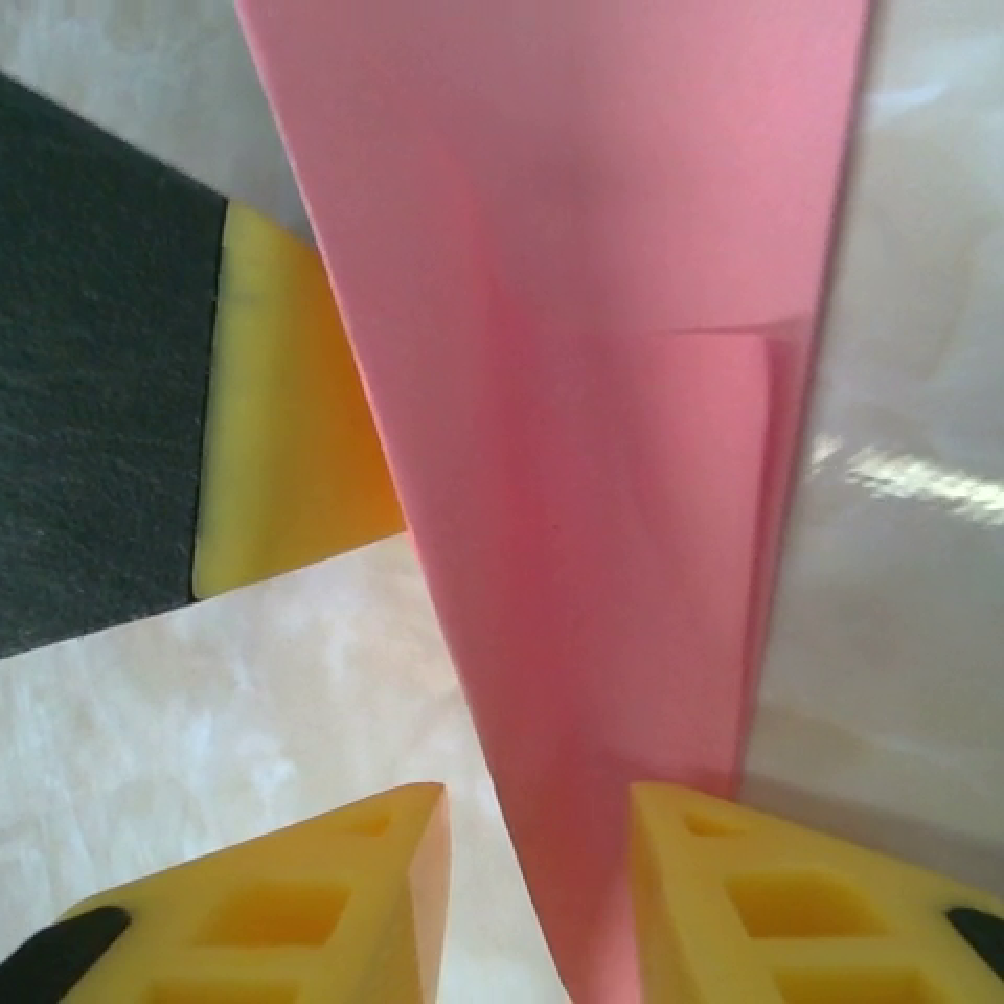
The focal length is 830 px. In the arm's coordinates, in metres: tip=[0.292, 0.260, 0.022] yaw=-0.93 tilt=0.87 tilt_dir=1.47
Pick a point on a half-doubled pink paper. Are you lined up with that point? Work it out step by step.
Half-doubled pink paper: pixel (569, 197)
Spot straight below the gripper: (601, 801)
Gap right in the image ≈ 0.002 m
Gap up in the image ≈ 0.075 m
Image right, in the arm's axes = (cos(yaw), sin(yaw)) = (cos(-0.93), sin(-0.93)) = (0.598, -0.802)
Image up, in the arm's axes = (-sin(yaw), cos(yaw)) = (0.802, 0.598)
Move = gap right · image right + gap up · image up = 0.002 · (0.598, -0.802) + 0.075 · (0.802, 0.598) = (0.061, 0.043) m
Goal = tip + move = (0.292, 0.260) + (0.061, 0.043) = (0.353, 0.303) m
Length of the move = √(0.061² + 0.043²) = 0.075 m
Lined up (within 0.02 m)? 0.075 ≥ 0.02, so no
